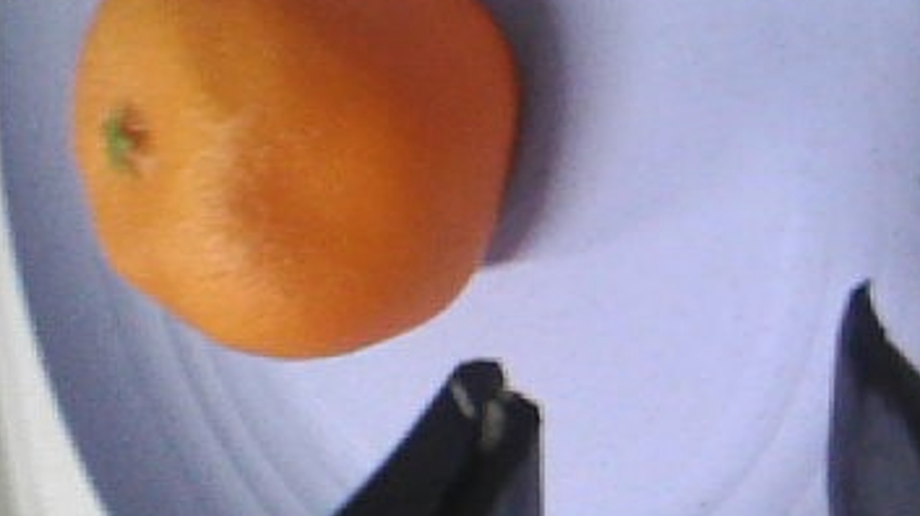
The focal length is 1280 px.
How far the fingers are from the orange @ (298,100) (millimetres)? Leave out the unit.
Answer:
83
